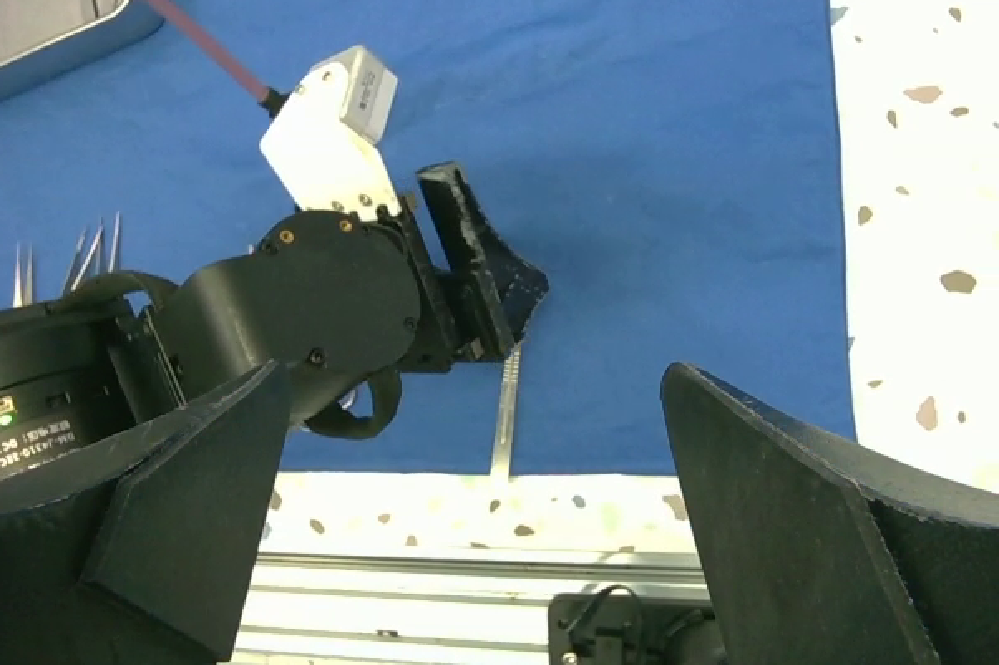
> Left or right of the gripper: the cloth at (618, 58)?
Right.
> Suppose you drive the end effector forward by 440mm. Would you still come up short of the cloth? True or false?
False.
